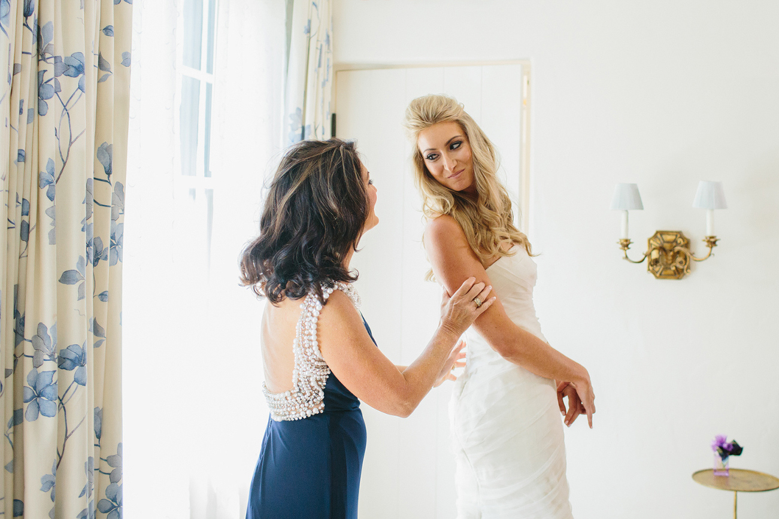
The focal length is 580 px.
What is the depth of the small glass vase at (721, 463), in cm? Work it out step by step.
Edges: (716, 451), (716, 476)
Physical size ≈ 9.4 cm
Apparent size = 476 - 451 = 25 px
Depth = focal length × physical size / apparent size = 580 × 9.4 / 25 = 218.1 cm
